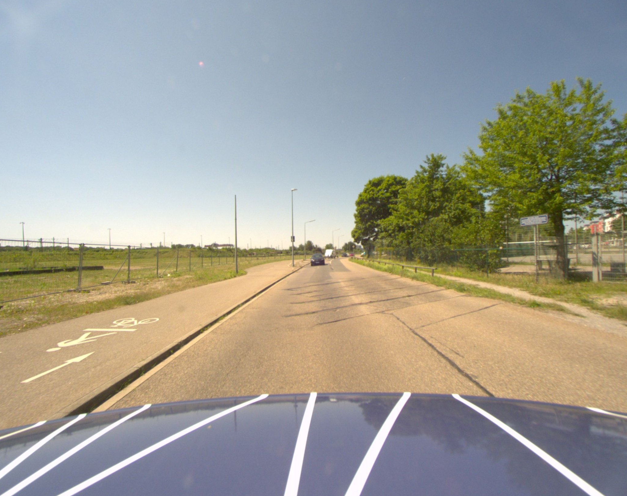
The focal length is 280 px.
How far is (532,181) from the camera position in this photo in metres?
12.4

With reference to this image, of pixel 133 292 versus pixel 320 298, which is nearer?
pixel 320 298

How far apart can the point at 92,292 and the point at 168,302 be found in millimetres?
5406

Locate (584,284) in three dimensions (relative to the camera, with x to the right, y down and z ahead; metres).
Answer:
(11.34, 1.53, 11.51)

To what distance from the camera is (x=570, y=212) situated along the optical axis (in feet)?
38.2

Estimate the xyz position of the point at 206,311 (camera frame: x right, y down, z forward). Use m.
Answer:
(-2.99, 1.79, 7.72)

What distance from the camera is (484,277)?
13.7m

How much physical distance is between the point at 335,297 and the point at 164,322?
568cm

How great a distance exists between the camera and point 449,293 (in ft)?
32.7

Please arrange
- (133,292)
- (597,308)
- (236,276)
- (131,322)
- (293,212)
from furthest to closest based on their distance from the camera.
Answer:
(293,212) > (236,276) > (133,292) > (597,308) > (131,322)

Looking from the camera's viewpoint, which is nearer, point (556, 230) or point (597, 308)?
point (597, 308)

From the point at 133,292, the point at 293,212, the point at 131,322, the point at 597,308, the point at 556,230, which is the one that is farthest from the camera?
the point at 293,212

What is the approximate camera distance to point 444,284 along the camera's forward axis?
11.7m

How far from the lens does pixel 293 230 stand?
1226 inches

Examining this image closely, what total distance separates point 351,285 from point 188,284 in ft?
28.1

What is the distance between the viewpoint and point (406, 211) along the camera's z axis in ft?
100

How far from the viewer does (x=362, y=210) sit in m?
45.0

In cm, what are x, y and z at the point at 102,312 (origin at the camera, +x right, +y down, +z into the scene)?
(-566, 173, 741)

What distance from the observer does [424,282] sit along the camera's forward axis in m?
13.4

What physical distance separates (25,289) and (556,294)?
74.2 ft

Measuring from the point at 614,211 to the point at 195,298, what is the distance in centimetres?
1742

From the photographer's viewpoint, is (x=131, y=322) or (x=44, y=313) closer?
(x=131, y=322)

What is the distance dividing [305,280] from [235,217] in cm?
658
